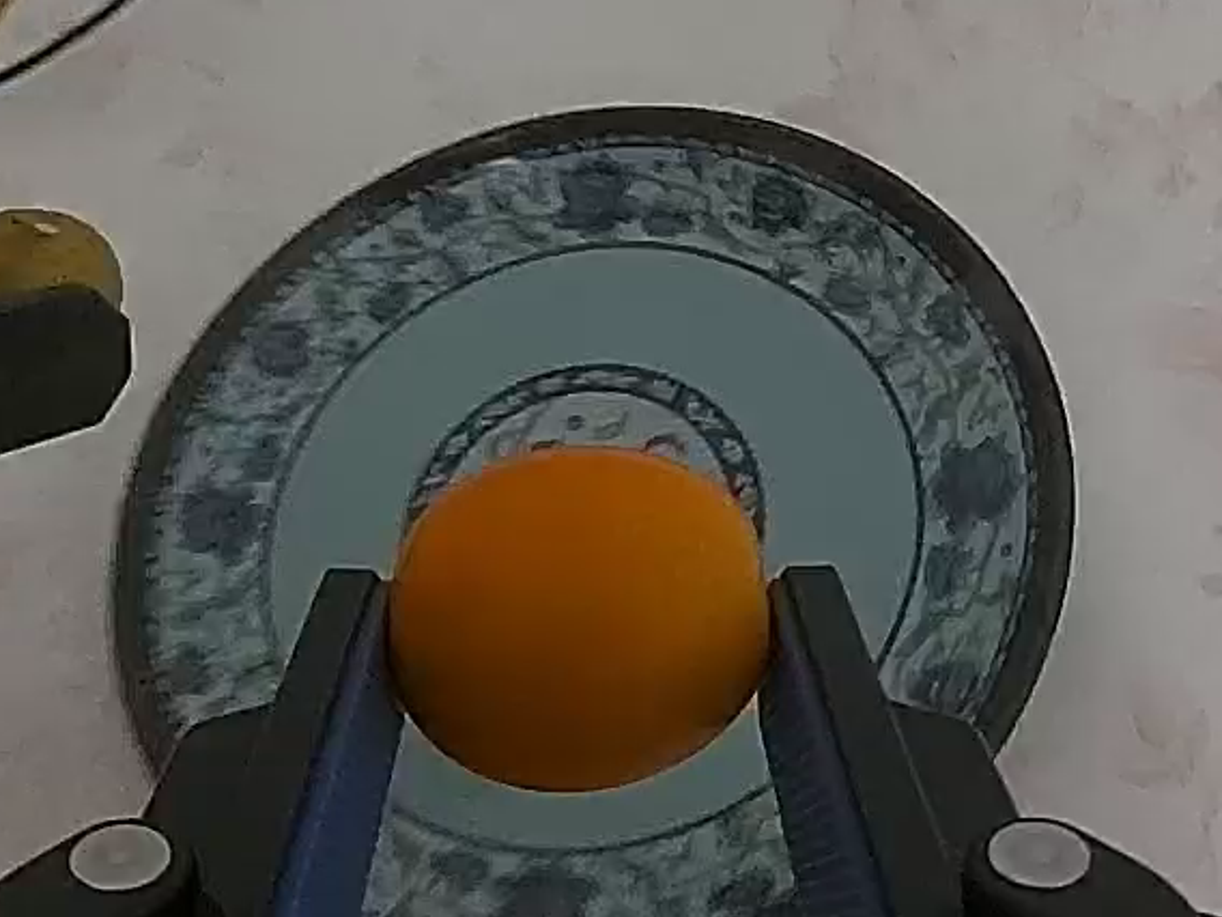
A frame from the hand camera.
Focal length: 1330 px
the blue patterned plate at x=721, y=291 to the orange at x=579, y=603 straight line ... 15.9 cm
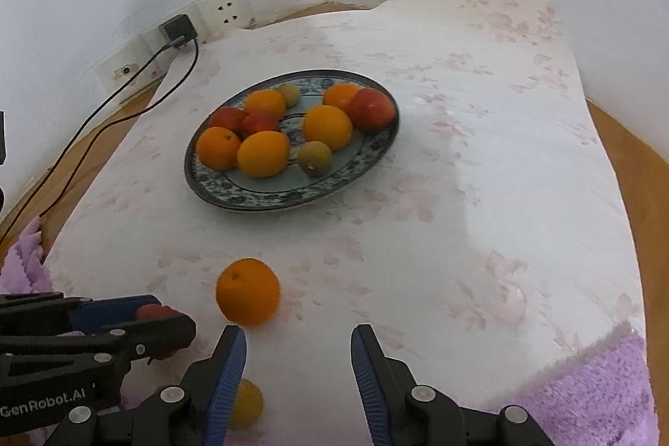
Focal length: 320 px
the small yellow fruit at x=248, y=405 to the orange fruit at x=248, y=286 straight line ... 5.9 cm
